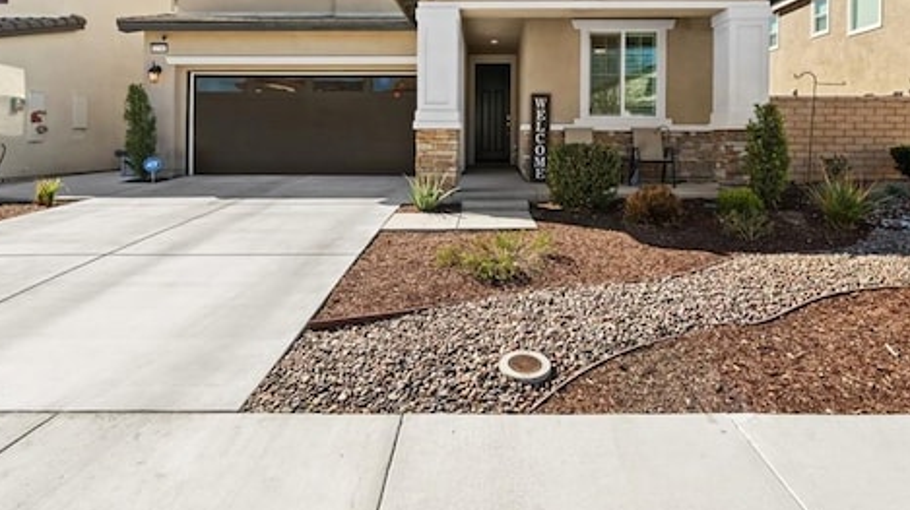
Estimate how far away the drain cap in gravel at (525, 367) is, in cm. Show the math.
Edges: (497, 364), (553, 368)
Real size ≈ 35.7 cm
Size in the image = √((553 − 497)² + (368 − 364)²) = 56 px
Focal length ≈ 660 px
Distance = focal length × real size ÷ size in the image = 660 × 35.7 ÷ 56 = 420.8 cm
